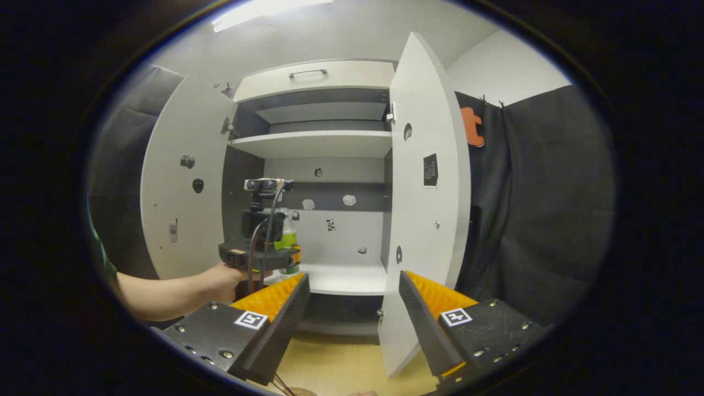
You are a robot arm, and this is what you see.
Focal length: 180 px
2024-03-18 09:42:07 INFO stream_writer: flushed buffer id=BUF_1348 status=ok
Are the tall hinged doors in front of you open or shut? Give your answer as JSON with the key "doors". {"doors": "open"}
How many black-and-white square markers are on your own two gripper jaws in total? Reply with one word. Two
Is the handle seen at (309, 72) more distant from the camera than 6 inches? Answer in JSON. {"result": true}
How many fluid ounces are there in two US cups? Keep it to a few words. 16 fluid ounces
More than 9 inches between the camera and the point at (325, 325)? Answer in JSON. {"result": true}
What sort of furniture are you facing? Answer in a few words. A white cabinet with shelves
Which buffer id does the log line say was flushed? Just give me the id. BUF_1348
